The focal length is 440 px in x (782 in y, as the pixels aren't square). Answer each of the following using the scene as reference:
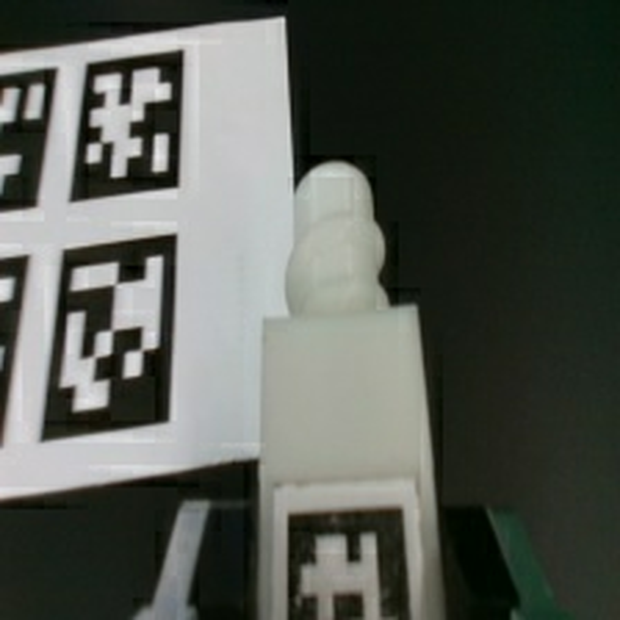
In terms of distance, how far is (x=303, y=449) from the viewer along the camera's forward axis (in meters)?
0.077

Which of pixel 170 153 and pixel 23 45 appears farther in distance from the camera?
pixel 23 45

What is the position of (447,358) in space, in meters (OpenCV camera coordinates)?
(0.051, 0.012, 0.168)

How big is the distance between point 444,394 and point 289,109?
0.101 m

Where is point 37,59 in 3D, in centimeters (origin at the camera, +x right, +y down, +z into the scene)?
(-13.7, -6.8, 21.6)

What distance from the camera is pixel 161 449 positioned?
0.521ft

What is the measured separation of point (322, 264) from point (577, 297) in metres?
0.132

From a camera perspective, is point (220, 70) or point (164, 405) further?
point (220, 70)

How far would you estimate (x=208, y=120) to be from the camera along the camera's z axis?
0.665ft

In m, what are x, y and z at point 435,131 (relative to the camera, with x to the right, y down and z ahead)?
(0.055, -0.045, 0.200)

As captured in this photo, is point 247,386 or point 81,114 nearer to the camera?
point 247,386

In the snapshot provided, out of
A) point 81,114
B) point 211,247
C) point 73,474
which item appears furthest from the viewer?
point 81,114

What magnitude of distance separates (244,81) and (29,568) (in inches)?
5.57

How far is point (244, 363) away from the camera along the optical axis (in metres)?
0.168

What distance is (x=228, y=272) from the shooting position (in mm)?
179

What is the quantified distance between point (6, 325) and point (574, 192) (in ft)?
0.777

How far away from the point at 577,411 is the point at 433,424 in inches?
2.09

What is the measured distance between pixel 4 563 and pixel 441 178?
18.6cm

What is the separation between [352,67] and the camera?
21.2 centimetres

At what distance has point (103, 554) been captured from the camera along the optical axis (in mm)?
149

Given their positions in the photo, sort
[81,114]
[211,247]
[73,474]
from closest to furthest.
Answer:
[73,474], [211,247], [81,114]

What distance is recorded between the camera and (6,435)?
0.161 meters

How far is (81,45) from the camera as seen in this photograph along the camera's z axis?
218mm
